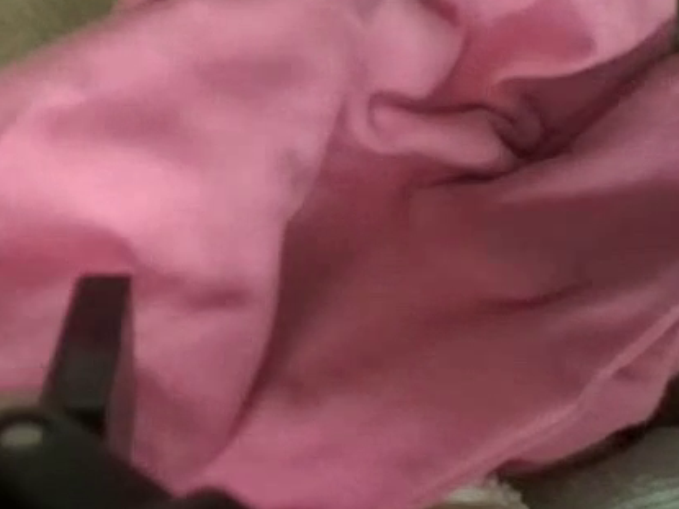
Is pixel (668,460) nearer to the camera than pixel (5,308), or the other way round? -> Pixel (5,308)
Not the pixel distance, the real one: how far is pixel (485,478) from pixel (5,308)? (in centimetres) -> ~9.0 cm
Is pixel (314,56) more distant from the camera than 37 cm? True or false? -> False
